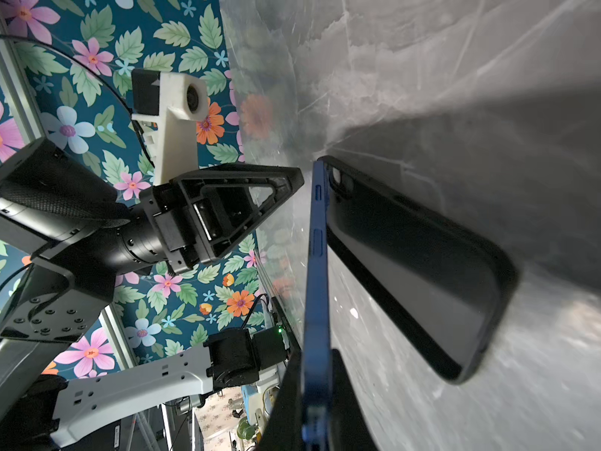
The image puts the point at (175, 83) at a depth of 19.4 cm.
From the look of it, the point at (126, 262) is 24.0 cm from the camera.
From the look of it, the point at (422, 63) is 10.8 cm from the camera.
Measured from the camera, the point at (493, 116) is 8.5 cm away.
